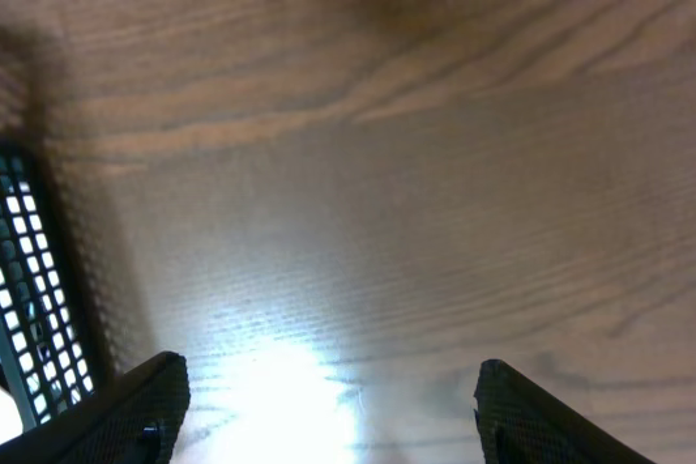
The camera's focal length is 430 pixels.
Query: What is the separation between the fingertips and the dark basket at (47, 365)?
Result: roughly 22.3 centimetres
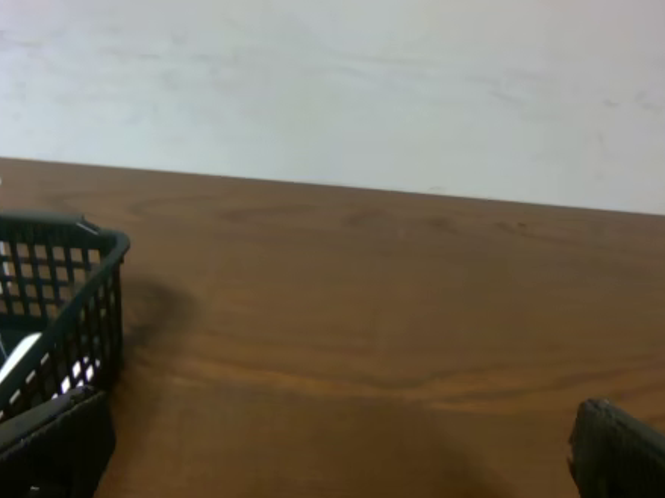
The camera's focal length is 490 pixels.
Query: What is the separation between the fingertips and the dark basket at (0, 277)?
Result: roughly 32.5 centimetres
